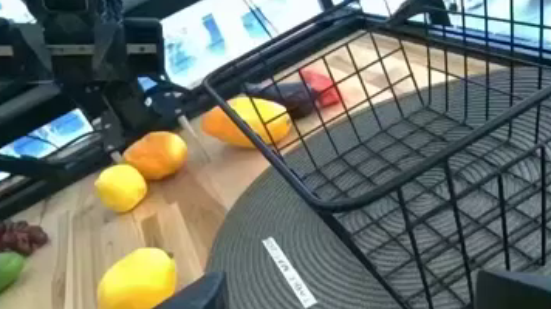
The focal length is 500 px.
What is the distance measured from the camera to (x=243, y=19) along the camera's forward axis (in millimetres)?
3931

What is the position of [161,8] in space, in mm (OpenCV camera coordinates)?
(-238, -306, 1114)

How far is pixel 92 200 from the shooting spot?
661 mm

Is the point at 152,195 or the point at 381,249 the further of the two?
the point at 152,195

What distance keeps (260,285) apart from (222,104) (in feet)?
0.457

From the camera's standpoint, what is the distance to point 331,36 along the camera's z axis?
2.702 ft

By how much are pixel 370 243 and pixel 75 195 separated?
0.474 metres

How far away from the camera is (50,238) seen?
0.611m

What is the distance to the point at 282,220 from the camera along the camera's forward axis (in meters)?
0.445

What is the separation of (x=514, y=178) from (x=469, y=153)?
0.054 metres

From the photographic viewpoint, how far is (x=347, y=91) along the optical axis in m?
0.634

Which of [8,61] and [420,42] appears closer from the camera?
[8,61]

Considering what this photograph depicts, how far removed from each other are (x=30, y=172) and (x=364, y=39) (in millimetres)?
524

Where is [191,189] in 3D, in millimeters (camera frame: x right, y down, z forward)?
(-94, 40, 572)

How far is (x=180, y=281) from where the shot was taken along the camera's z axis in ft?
1.407

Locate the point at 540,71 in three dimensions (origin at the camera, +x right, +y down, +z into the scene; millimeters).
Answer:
(238, -74, 442)

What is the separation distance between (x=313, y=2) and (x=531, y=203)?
3.910 m

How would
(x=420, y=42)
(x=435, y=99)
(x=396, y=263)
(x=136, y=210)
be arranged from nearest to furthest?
1. (x=396, y=263)
2. (x=435, y=99)
3. (x=136, y=210)
4. (x=420, y=42)

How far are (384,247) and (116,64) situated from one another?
1.224 feet

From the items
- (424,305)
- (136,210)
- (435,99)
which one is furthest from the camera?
(136,210)

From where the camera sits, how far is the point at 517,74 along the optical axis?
49.3 centimetres

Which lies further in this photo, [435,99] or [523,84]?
[435,99]

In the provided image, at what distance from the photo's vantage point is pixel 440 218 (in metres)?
0.360
